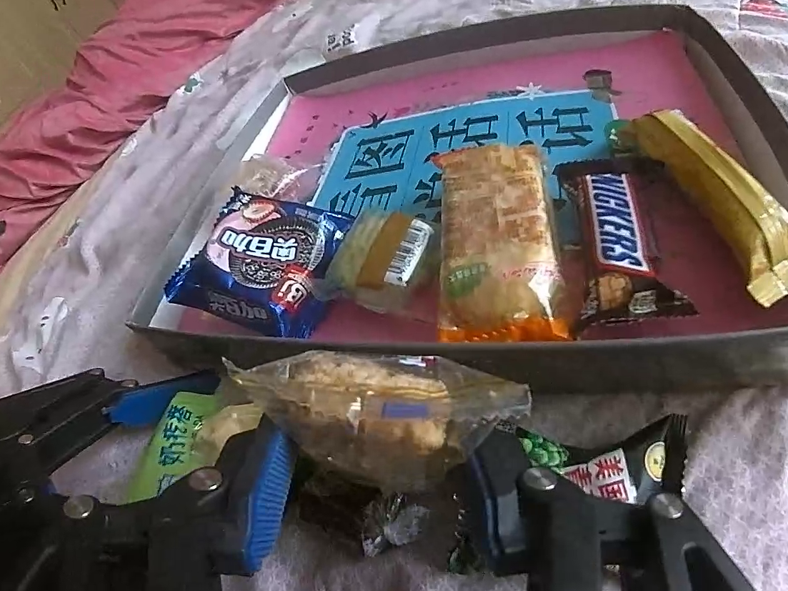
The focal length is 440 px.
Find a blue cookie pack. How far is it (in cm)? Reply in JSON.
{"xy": [265, 269], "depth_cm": 17.5}
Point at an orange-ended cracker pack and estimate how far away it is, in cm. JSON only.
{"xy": [497, 240], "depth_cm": 14.2}
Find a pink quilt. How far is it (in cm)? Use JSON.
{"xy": [151, 19], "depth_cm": 55.6}
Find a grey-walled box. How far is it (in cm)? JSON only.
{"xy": [594, 358], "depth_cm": 10.5}
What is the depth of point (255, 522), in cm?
7.0
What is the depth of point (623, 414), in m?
0.119
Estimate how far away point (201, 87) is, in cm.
51.6
